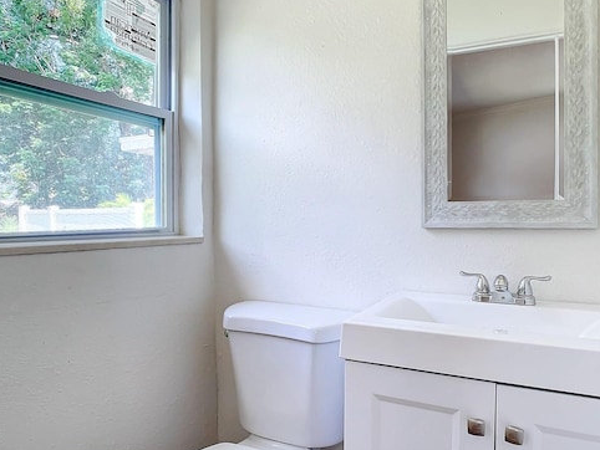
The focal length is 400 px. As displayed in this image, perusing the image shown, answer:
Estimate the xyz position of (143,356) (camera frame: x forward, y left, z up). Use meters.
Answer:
(1.35, 0.50, -0.42)

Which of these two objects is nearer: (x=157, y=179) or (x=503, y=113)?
(x=503, y=113)

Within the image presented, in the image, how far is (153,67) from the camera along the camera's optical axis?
1.55 m

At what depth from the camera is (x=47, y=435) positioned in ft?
3.60

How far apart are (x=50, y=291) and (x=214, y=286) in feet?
2.07

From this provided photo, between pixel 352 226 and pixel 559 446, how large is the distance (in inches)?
31.7

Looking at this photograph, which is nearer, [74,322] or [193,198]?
[74,322]

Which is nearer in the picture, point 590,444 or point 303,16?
point 590,444

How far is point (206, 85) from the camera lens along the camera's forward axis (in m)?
1.59

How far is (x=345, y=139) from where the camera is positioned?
1364 millimetres

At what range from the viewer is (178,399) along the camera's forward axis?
58.1 inches

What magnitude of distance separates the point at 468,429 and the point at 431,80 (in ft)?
3.13

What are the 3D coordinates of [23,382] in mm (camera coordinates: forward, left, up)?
(1045, 675, -384)

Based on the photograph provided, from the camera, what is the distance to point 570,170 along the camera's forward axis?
1.05 metres

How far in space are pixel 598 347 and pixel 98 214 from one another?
1.37 metres

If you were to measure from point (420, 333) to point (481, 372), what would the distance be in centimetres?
14

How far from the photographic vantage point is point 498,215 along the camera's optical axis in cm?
114

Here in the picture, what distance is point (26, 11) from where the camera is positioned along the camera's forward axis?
1.15 metres

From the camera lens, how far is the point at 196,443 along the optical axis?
5.10ft

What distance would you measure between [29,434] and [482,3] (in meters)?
1.69

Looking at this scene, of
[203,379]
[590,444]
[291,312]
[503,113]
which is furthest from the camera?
[203,379]

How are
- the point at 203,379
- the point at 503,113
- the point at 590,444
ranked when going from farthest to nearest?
the point at 203,379, the point at 503,113, the point at 590,444

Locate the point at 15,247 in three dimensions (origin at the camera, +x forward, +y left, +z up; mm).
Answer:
(1020, 682, -54)
